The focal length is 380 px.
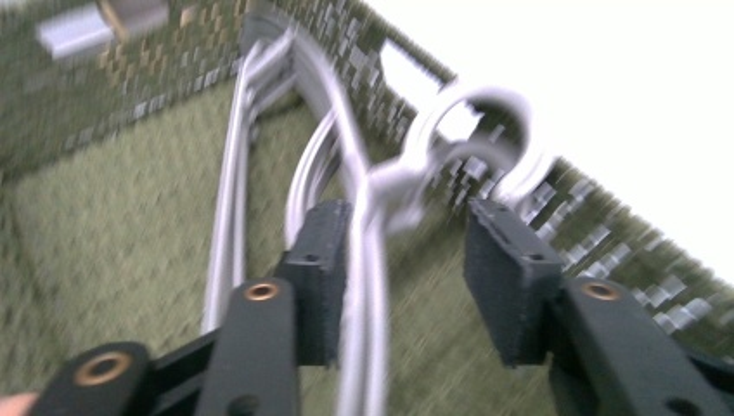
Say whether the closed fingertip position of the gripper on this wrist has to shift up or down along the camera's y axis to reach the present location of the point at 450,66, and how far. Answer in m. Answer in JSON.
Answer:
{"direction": "up", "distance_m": 0.078}

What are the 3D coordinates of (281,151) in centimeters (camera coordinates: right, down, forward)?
(-6.8, -4.4, 29.7)

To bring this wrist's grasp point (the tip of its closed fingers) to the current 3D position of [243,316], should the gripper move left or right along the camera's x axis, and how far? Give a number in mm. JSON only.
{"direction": "left", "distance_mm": 31}

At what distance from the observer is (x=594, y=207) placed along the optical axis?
15.5 cm

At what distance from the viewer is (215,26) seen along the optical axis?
30.4 centimetres

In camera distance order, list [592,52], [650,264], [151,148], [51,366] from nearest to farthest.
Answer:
[650,264] → [51,366] → [151,148] → [592,52]

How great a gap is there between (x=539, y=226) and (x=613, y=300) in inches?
5.02

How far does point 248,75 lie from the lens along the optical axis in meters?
0.31

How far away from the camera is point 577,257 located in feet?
0.58

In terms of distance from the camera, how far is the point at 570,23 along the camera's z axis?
392 mm

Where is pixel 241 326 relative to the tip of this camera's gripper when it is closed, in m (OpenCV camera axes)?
(-0.030, 0.012, -0.052)

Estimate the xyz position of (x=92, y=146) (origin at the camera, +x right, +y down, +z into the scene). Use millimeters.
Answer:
(-221, -49, 299)

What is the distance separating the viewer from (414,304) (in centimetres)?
24.1

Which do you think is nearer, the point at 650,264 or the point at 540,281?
the point at 540,281

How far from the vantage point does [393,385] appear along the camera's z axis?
0.715 feet

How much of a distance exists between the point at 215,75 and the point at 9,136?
15.1 cm

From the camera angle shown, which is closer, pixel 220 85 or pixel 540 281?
pixel 540 281

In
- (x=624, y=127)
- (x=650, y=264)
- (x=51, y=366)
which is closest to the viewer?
(x=650, y=264)

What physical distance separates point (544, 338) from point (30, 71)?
332 mm

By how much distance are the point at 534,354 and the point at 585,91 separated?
13.55 inches

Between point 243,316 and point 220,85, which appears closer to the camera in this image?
point 243,316

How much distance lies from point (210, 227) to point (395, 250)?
0.13m

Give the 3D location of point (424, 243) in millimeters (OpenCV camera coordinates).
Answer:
(40, 25, 261)

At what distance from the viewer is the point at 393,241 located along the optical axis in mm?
261

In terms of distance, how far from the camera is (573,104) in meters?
0.34

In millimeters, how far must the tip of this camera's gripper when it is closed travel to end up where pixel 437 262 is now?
148

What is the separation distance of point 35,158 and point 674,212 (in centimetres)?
48.4
